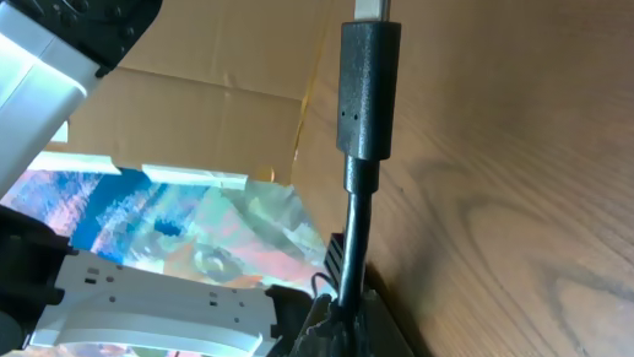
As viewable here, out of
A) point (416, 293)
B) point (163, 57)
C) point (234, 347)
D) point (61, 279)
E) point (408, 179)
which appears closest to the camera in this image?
point (61, 279)

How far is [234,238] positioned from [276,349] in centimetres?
67.2

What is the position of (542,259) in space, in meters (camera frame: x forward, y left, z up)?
(0.297, -0.174, -0.062)

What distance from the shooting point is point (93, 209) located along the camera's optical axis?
911 mm

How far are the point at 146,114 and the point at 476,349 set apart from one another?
0.75m

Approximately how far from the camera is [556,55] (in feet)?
1.00

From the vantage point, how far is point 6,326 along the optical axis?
0.908 feet

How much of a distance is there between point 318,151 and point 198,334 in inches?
20.18

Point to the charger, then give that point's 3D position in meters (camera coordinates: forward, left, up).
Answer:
(367, 87), at (0.080, -0.010, 0.018)

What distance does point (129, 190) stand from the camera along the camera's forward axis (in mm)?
919

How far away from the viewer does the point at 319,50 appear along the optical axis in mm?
877

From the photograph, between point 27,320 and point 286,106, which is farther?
point 286,106

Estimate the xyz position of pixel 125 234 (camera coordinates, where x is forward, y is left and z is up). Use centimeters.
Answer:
(95.0, 44.5, -13.2)

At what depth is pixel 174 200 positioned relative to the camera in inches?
37.56

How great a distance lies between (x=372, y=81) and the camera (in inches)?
3.12

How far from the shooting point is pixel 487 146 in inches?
14.46

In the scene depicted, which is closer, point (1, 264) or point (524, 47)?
point (1, 264)

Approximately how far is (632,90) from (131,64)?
805 millimetres
